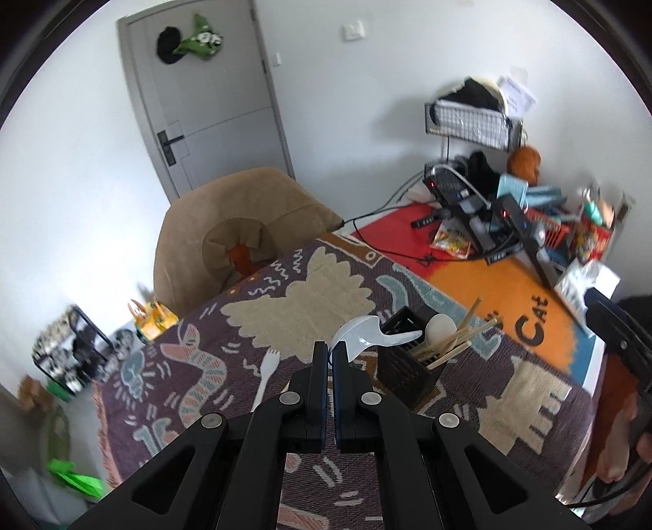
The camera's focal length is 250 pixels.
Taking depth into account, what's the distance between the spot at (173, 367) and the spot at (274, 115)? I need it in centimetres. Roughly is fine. Roughly 162 cm
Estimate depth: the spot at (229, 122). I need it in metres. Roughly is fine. Roughly 1.23 m
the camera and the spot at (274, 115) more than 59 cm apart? Yes
